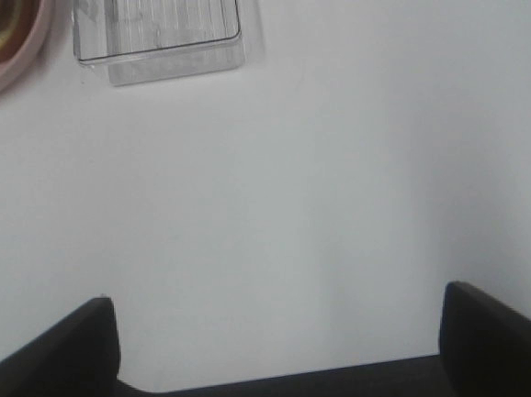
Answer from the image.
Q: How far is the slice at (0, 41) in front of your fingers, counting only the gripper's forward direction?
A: Still 32.3 cm.
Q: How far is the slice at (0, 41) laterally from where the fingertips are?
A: For the slice at (0, 41): 22.4 cm to the left.
